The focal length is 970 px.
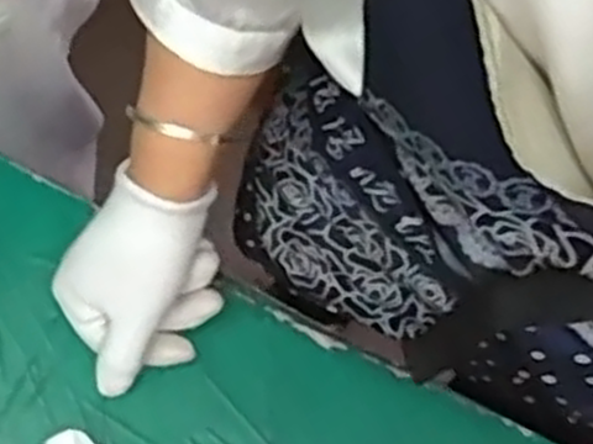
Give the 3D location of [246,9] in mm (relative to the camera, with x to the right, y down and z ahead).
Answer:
(-23, -93, 425)

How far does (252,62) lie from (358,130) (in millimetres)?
71

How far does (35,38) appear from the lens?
60.8cm

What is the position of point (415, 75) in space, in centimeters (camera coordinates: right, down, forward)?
(3.9, -4.9, 33.5)

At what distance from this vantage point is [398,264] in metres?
0.55

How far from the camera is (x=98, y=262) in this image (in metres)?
0.51

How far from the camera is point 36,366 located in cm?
54.3

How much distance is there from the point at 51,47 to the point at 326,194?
0.22 meters

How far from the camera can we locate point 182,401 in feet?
1.82

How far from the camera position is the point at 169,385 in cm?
55.6

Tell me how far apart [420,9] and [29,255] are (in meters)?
0.34

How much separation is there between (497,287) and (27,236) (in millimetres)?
275

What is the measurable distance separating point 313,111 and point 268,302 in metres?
0.12

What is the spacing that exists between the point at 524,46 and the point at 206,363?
339mm

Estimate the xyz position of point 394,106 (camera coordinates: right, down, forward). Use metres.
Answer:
(0.035, -0.042, 0.367)

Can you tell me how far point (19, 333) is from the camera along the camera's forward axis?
1.792ft

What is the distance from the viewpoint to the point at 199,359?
1.843 feet

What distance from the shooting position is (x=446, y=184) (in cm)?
37.6
